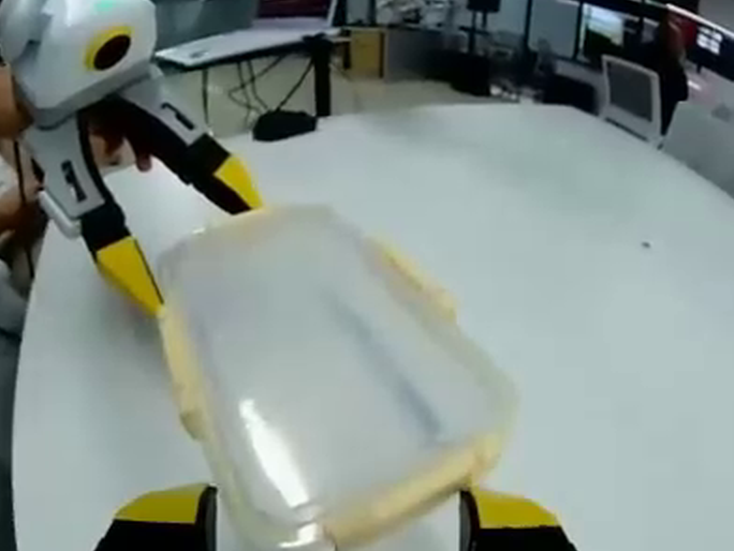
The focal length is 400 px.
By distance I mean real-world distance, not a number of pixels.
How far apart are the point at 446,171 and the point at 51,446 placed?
0.46 meters

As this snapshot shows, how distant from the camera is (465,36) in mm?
4172

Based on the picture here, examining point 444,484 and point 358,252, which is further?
point 358,252

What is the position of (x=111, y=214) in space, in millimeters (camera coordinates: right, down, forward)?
(-126, -34, 168)

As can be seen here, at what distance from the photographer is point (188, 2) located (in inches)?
156.89

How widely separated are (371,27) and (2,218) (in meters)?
4.82

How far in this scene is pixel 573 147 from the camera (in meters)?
0.61

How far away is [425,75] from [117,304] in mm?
5107

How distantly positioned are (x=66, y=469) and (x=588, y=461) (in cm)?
29.3

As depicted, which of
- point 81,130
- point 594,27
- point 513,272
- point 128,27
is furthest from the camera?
point 594,27

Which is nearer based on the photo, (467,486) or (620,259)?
(467,486)

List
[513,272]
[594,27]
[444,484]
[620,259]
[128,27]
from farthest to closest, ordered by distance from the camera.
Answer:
[594,27]
[620,259]
[513,272]
[128,27]
[444,484]

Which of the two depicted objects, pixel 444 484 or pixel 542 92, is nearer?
pixel 444 484

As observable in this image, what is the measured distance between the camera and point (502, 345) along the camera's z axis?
0.797 feet

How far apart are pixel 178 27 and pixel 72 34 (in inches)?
218.14

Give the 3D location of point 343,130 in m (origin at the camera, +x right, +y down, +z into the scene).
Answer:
(-0.032, -0.222, 0.578)

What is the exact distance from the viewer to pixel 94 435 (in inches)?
6.90

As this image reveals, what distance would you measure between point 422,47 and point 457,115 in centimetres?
450.7

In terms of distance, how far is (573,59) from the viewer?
138.93 inches

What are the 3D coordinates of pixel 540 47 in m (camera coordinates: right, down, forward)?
(2.023, -2.644, 3.717)

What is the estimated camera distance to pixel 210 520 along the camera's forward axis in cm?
8.4

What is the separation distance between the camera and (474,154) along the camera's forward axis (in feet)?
1.68

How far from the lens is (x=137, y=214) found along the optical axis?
1.233 ft
